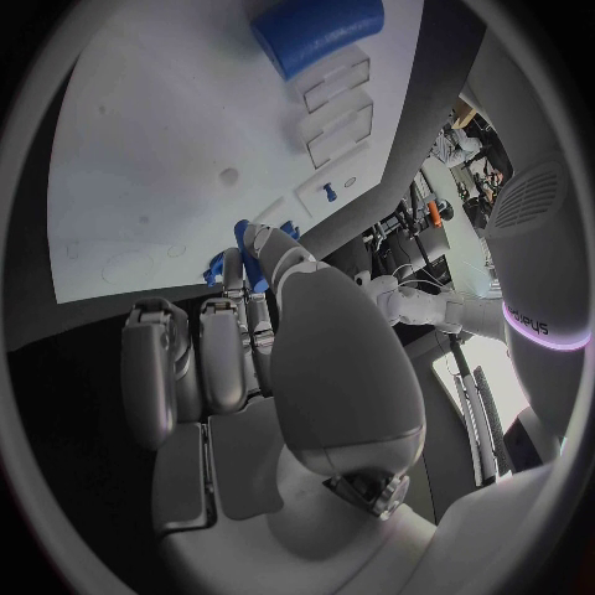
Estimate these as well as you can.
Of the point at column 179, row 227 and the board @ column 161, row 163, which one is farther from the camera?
The point at column 179, row 227
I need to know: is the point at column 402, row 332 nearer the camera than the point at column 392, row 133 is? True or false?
False
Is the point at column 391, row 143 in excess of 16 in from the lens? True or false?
False
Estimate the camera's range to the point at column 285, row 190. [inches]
7.5 in
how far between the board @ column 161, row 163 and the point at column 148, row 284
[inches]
6.7 in
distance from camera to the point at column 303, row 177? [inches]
7.3 in
